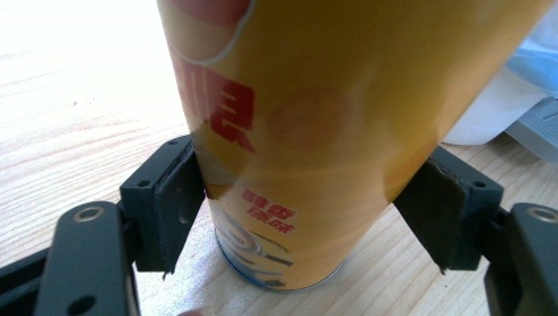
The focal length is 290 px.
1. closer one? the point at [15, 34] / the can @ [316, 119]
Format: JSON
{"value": "can @ [316, 119]"}
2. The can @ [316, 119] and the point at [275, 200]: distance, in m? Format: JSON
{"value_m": 0.025}
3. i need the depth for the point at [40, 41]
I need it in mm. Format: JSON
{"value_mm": 218}
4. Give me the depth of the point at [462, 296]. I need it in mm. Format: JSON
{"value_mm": 132}
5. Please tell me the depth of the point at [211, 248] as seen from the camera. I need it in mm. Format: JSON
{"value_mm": 135}
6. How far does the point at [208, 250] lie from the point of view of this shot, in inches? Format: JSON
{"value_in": 5.3}
